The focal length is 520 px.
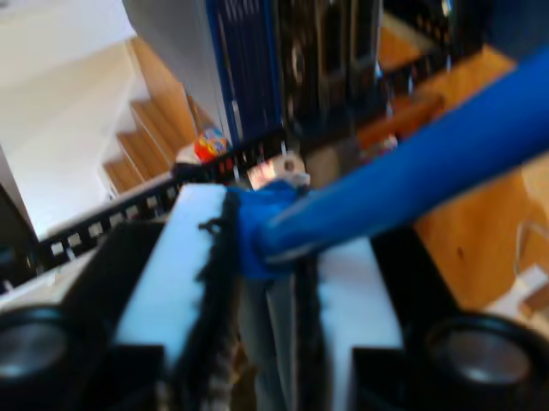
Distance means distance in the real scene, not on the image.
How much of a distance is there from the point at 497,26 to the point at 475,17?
0.022m

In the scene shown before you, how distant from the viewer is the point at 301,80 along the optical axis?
1.277 feet

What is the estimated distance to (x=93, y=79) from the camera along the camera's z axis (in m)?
3.124

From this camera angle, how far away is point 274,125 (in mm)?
404

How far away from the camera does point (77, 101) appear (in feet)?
10.275

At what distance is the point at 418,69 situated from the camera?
1.613 feet

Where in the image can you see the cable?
(412, 180)

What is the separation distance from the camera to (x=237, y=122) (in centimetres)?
38.5

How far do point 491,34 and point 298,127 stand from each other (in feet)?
0.722

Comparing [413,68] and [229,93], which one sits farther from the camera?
[413,68]

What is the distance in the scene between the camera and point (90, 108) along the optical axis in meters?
3.184

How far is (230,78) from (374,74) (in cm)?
13.0

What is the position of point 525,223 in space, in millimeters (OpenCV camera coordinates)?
(669, 56, 1441)

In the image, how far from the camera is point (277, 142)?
1.368ft

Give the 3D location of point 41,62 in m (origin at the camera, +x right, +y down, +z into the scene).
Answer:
(-1.337, -0.793, 2.944)

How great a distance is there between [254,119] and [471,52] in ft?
0.824
